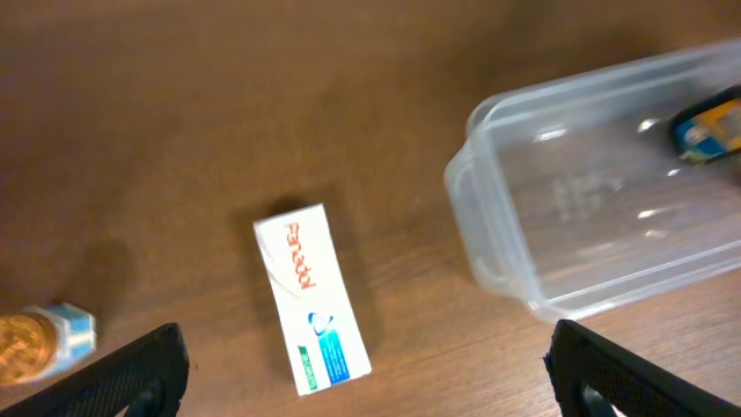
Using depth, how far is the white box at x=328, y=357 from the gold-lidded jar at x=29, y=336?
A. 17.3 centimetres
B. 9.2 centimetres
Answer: A. 17.3 centimetres
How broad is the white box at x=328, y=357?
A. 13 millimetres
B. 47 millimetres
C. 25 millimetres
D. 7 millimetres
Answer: B. 47 millimetres
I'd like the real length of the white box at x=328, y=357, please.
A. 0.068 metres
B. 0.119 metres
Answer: B. 0.119 metres
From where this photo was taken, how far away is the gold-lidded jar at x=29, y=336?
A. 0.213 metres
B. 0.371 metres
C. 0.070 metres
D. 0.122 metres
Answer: A. 0.213 metres
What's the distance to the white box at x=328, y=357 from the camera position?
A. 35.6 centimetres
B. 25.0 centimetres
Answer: B. 25.0 centimetres
